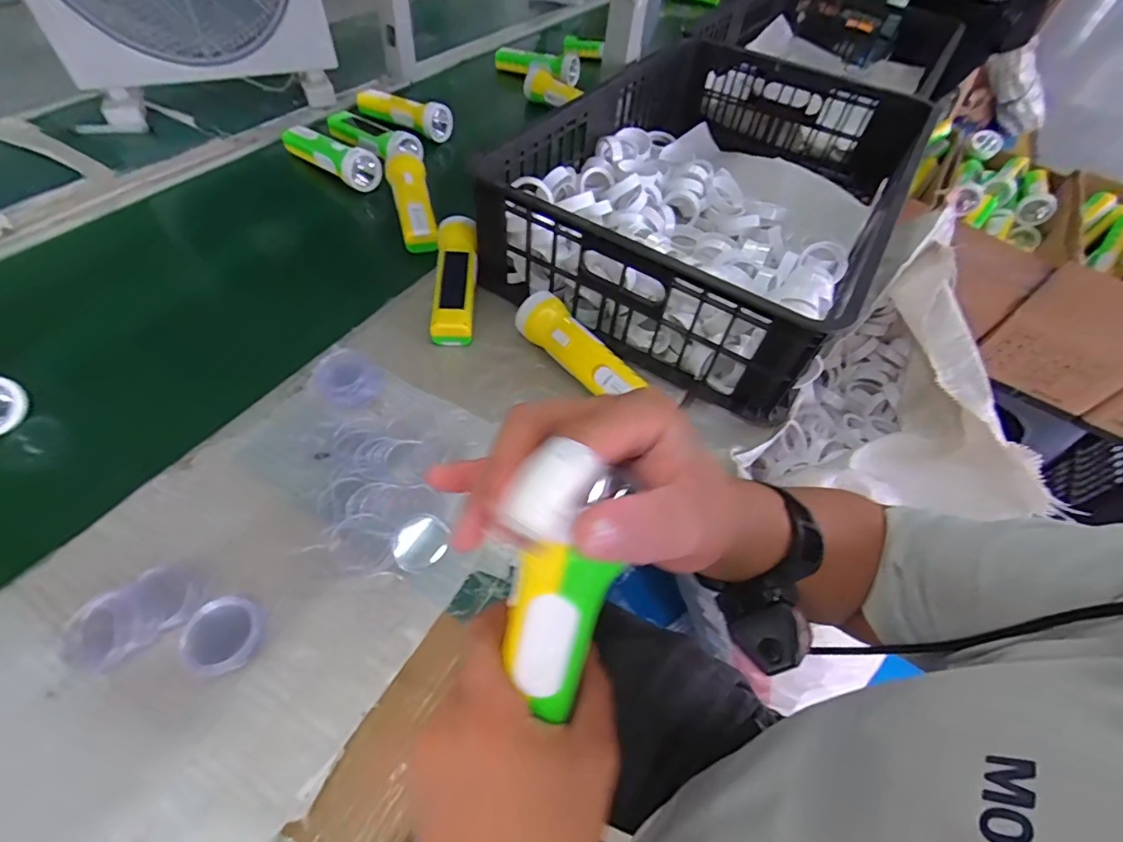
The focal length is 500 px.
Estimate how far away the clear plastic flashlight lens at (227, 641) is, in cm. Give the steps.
Endpoints: (181, 636), (265, 636)
Actual size ≈ 5.6 cm
Apparent size = 265 - 181 = 84 px
Depth = focal length × actual size / apparent size = 500 × 5.6 / 84 = 33.3 cm
